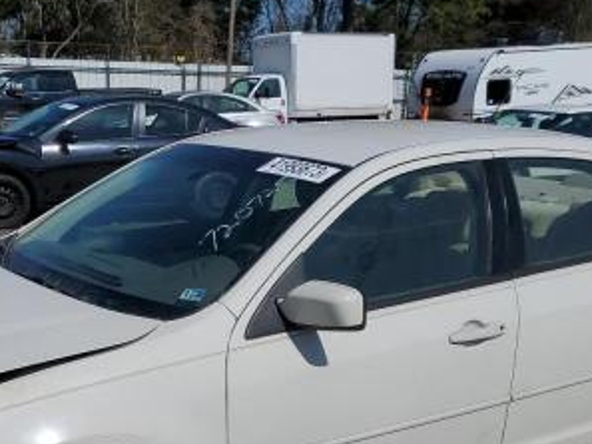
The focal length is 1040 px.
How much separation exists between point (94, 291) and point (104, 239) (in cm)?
47

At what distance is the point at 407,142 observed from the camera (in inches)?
151

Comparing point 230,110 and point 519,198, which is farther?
point 230,110

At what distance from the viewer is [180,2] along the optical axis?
1837 inches

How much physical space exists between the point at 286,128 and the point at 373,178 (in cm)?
79

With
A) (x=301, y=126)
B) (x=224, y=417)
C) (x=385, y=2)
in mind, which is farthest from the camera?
(x=385, y=2)

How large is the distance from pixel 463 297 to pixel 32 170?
26.6 feet

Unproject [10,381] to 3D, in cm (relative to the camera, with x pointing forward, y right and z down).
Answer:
(271, -76, 43)

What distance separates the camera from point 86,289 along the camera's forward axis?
3334mm

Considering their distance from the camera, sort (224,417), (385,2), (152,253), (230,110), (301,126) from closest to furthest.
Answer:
(224,417) < (152,253) < (301,126) < (230,110) < (385,2)

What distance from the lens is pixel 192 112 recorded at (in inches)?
483

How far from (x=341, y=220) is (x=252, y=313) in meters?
0.51

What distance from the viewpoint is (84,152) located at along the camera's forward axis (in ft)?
37.2

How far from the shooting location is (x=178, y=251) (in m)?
3.49

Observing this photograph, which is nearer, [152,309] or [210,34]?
[152,309]

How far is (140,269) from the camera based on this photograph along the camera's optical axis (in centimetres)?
344

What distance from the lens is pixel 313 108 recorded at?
90.9 feet

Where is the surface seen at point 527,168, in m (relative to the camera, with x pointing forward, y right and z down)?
(4.01, 0.86, -0.19)

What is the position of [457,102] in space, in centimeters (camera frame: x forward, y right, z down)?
(2435, 363, -268)

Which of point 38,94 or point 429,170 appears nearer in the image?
point 429,170

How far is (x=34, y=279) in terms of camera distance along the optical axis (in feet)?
11.5

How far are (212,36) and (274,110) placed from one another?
24700 millimetres

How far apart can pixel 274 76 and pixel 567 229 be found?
21.6 meters
